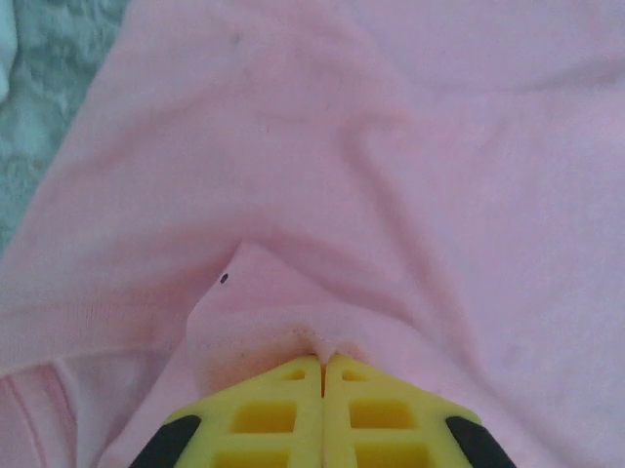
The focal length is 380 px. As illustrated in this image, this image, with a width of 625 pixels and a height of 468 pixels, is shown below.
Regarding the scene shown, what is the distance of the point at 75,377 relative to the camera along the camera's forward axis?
116mm

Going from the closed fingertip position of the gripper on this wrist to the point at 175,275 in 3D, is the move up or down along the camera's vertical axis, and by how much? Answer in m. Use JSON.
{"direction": "up", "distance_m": 0.022}

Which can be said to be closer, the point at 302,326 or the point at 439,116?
the point at 302,326

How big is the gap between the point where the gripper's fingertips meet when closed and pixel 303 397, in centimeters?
2.4

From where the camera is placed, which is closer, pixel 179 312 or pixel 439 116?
pixel 179 312

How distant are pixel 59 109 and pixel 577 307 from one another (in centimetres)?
20.5

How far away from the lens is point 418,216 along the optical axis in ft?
0.47

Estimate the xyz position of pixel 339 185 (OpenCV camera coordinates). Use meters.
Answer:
(0.008, -0.018, 0.138)

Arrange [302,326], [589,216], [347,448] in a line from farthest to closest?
[589,216], [302,326], [347,448]

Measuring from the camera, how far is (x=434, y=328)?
142mm

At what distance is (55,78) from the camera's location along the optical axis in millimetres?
121

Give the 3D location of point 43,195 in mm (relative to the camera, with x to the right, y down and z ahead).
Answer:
(-85, -12, 118)

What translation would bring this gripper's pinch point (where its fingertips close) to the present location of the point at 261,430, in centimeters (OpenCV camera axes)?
(-1.2, 0.1, -2.3)

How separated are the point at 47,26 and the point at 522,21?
0.590ft

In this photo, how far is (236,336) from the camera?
109 mm

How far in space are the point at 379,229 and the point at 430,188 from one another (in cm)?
2.6

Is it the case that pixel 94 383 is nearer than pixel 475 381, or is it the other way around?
pixel 94 383

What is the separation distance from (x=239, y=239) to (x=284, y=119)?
0.04 metres

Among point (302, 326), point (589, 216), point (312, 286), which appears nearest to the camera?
point (302, 326)

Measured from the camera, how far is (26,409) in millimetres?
113

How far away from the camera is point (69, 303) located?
11.7cm

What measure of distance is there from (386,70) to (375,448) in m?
0.13

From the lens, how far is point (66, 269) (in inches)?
4.64

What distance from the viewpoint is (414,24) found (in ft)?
0.49

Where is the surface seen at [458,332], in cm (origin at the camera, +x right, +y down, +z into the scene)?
(5.3, 3.7, 14.4)

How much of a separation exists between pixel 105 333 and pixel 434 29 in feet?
0.53

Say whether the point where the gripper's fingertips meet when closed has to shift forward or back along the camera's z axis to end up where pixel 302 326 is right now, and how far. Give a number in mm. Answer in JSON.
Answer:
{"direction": "forward", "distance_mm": 18}
